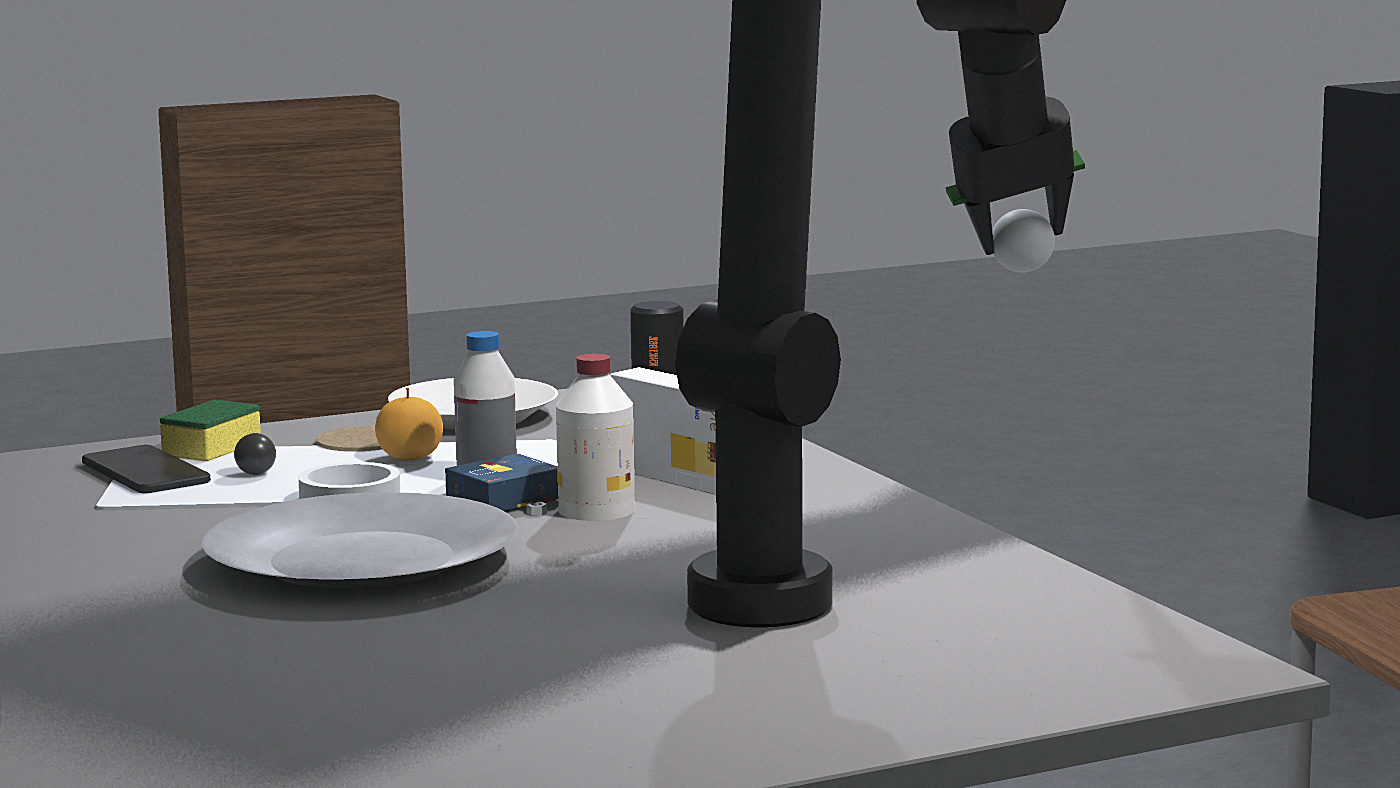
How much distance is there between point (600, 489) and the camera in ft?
7.413

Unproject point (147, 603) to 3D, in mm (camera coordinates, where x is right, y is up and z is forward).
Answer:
(-444, -168, 2045)

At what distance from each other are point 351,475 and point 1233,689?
35.71 inches

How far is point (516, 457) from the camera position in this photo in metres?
2.362

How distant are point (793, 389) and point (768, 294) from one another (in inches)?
2.94

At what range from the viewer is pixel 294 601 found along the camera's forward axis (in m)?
2.045

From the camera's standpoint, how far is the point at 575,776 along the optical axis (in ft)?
5.466

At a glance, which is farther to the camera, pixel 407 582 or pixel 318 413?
pixel 318 413

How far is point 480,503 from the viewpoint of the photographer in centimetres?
223.5

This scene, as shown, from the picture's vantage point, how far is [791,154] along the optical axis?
1920 mm

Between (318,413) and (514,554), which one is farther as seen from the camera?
(318,413)

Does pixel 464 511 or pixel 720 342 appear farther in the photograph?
pixel 464 511

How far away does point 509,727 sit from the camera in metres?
1.757

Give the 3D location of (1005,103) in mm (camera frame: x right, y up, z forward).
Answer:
(256, 244, 2132)

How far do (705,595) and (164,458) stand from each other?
2.359ft

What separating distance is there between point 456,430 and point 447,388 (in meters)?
0.338

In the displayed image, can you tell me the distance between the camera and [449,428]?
2.604m
